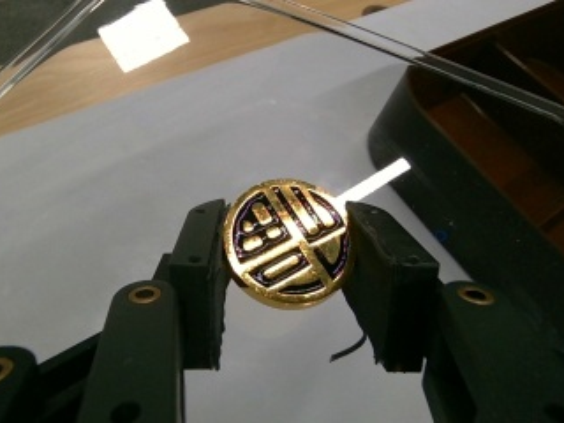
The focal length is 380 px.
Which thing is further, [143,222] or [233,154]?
[233,154]

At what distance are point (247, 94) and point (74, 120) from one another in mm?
128

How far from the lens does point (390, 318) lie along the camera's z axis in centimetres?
7.5

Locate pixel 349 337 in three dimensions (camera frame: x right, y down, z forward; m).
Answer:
(0.039, 0.073, 0.224)

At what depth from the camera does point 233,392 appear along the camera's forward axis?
19.8 cm

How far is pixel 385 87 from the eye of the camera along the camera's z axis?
1.103ft

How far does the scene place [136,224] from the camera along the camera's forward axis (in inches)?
9.00

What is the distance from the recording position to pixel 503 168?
313 mm

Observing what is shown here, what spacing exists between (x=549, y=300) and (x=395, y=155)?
0.398ft

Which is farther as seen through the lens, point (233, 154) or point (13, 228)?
point (233, 154)

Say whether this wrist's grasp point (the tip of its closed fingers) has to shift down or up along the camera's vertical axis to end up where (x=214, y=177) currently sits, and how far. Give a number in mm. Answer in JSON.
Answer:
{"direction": "up", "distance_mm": 31}

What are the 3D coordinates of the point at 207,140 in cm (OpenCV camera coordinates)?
(-5.3, -5.1, 26.8)

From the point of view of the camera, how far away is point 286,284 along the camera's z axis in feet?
0.272

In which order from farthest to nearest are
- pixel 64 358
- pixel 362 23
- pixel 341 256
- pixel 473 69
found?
pixel 362 23 → pixel 473 69 → pixel 341 256 → pixel 64 358

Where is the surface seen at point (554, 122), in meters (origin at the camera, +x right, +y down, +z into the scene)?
(0.203, -0.067, 0.301)

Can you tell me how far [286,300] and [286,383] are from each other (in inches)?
5.67

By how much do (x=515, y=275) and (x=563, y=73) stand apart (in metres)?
0.268

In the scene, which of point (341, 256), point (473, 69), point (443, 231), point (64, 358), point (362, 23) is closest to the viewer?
point (64, 358)

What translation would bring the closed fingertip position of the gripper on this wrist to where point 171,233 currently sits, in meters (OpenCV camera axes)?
(-0.068, 0.006, 0.117)

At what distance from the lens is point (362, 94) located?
1.066ft

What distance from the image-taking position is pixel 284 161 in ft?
0.899

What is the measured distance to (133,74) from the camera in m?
0.286

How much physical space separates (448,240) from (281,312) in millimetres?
123

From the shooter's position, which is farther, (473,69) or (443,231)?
(473,69)

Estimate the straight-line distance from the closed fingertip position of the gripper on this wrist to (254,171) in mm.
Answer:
155

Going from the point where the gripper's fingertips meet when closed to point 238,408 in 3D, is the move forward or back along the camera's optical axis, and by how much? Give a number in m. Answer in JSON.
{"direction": "forward", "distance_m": 0.081}

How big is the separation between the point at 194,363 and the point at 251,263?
0.024 meters
